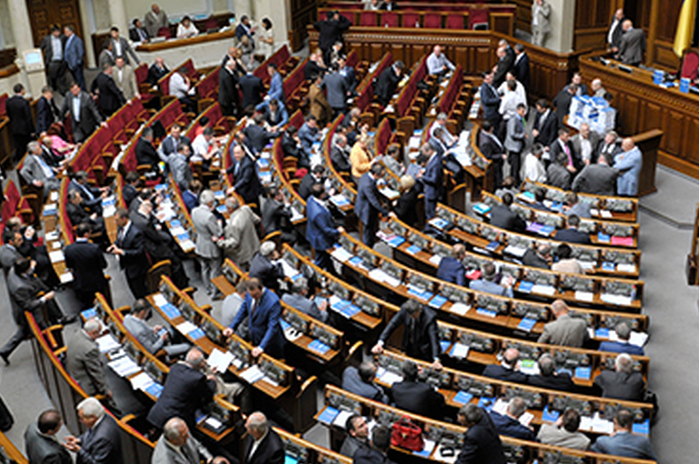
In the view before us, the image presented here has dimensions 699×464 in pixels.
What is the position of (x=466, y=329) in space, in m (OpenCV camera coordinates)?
(1.03, 0.85, 7.49)

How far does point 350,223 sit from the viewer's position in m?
10.6

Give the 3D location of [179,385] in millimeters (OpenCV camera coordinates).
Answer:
(-1254, 1122, 6342)

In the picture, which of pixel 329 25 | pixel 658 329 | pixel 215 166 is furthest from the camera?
pixel 329 25

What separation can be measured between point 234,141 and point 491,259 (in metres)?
4.37

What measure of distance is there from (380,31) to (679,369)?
430 inches

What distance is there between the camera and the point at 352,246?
9.08 meters

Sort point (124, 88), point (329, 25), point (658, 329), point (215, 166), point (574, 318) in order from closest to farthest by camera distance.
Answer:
point (574, 318)
point (658, 329)
point (215, 166)
point (124, 88)
point (329, 25)

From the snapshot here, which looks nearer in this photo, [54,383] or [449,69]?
[54,383]

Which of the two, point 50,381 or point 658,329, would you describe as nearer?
point 50,381

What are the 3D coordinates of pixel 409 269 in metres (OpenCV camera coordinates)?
(0.61, 0.37, 8.61)

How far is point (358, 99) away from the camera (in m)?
14.1

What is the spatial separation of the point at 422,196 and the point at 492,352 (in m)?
3.54

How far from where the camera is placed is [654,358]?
873 centimetres

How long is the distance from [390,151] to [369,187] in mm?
2735

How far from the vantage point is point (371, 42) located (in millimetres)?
17589

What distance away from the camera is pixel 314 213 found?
9087 millimetres

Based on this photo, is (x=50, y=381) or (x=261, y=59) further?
(x=261, y=59)

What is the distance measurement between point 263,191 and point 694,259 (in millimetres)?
5288

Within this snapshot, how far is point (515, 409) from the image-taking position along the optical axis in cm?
613

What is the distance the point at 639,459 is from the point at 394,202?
530 cm

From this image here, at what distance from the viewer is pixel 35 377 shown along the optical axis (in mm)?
8494

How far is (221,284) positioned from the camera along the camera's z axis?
28.1 ft
